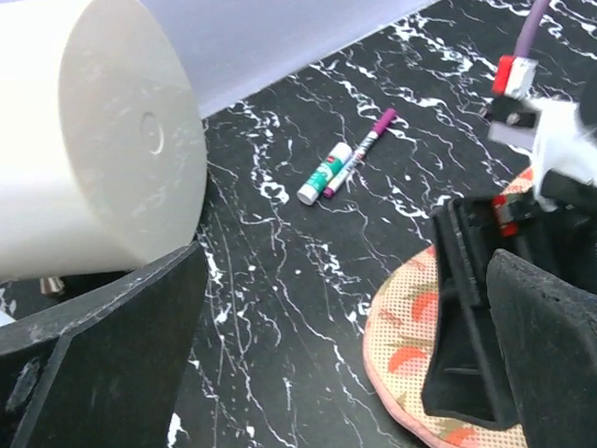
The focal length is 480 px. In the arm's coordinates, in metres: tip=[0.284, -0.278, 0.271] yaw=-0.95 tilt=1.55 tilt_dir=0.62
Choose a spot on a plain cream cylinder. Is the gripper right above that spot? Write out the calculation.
Plain cream cylinder: at (49, 146)
Spot straight below the gripper: (400, 447)
Gap right in the picture ≈ -0.204 m
Gap up in the picture ≈ 0.141 m
Picture right, in the arm's axes = (cos(yaw), sin(yaw)) = (cos(-0.95), sin(-0.95)) = (0.582, -0.813)
Picture up, in the arm's axes = (-sin(yaw), cos(yaw)) = (0.813, 0.582)
Move = gap right × picture right + gap up × picture up = -0.204 × (0.582, -0.813) + 0.141 × (0.813, 0.582) = (-0.004, 0.248) m
Goal = tip + move = (0.284, -0.278) + (-0.004, 0.248) = (0.280, -0.030) m
Distance to move = √((-0.004)² + 0.248²) = 0.248 m
Lined up (within 0.02 m)? 0.248 ≥ 0.02, so no
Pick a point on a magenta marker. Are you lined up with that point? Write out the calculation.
Magenta marker: at (389, 115)
Spot straight below the gripper: (400, 447)
Gap right in the picture ≈ 0.010 m (measured parallel to the ground, though from here the point appears left of the landing spot)
Gap up in the picture ≈ 0.354 m
Picture right, in the arm's axes = (cos(yaw), sin(yaw)) = (cos(-0.95), sin(-0.95)) = (0.582, -0.813)
Picture up, in the arm's axes = (-sin(yaw), cos(yaw)) = (0.813, 0.582)
Move = gap right × picture right + gap up × picture up = 0.010 × (0.582, -0.813) + 0.354 × (0.813, 0.582) = (0.294, 0.198) m
Goal = tip + move = (0.284, -0.278) + (0.294, 0.198) = (0.578, -0.080) m
Distance to move = √(0.294² + 0.198²) = 0.354 m
Lined up (within 0.02 m)? 0.354 ≥ 0.02, so no
